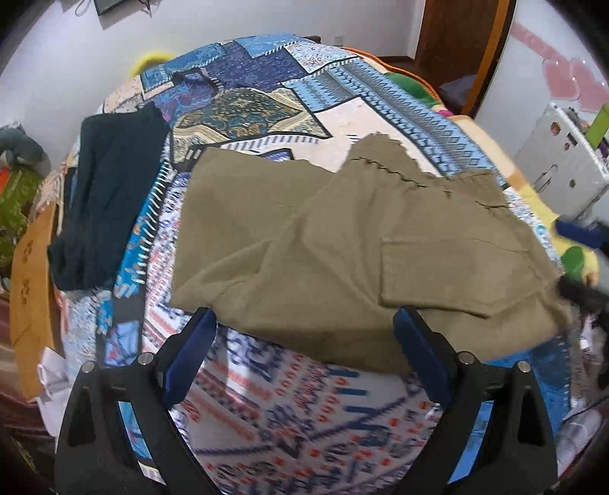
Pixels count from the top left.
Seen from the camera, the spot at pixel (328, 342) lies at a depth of 10.6 centimeters.
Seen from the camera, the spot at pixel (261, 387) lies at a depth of 9.9 centimeters.
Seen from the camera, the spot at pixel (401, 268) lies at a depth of 11.8 centimeters.
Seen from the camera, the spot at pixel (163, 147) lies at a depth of 28.3 centimeters.
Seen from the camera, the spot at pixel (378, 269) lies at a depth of 12.2 centimeters.
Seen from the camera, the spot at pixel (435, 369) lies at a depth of 6.6 centimeters.
